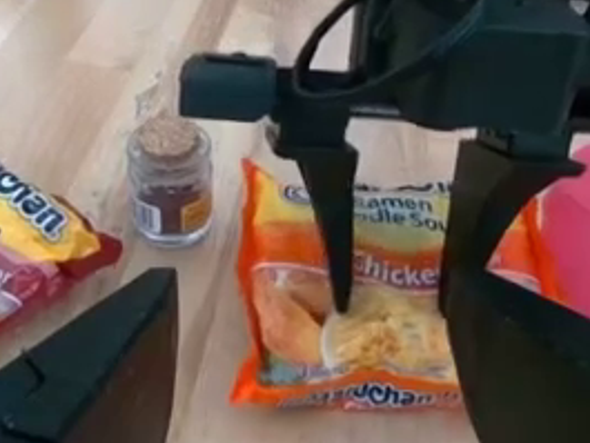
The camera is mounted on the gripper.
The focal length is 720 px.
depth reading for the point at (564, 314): 89 millimetres
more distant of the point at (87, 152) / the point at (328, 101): the point at (87, 152)
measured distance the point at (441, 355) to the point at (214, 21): 303 millimetres
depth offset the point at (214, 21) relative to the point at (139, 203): 160 millimetres
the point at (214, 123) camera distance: 421 millimetres
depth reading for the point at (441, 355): 294 millimetres
